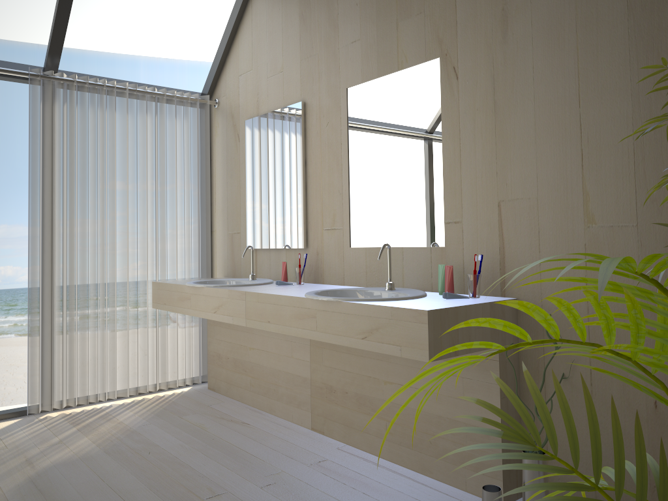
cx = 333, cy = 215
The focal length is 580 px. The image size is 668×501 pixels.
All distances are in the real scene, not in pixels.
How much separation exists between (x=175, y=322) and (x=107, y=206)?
35.9 inches

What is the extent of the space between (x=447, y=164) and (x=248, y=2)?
7.00ft

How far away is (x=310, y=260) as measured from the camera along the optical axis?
336 cm

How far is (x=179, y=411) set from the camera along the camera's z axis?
351 cm

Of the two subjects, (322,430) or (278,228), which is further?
(278,228)

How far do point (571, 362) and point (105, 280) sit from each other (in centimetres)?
281

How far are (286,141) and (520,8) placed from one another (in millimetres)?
1651

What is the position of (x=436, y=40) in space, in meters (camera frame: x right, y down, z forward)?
(0.47, -0.81, 2.65)

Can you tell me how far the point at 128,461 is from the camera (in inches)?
107

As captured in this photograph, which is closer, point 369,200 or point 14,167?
point 369,200

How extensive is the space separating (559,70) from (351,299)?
1179 mm

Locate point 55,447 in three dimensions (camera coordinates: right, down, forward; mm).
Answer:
(-1416, 1174, 2932)

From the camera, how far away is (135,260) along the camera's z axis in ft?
12.6

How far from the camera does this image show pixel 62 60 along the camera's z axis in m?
13.0

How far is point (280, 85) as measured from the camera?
143 inches

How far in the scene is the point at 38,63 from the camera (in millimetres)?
12807

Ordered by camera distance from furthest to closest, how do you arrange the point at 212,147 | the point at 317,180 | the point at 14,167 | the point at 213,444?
the point at 14,167, the point at 212,147, the point at 317,180, the point at 213,444

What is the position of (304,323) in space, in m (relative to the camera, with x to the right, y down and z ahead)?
(-0.13, 0.47, 2.51)

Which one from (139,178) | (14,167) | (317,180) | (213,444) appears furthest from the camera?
(14,167)

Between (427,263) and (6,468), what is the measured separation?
2.16 metres

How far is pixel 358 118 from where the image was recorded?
306 cm

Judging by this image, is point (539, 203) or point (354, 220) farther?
point (354, 220)

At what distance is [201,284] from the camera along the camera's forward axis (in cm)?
360
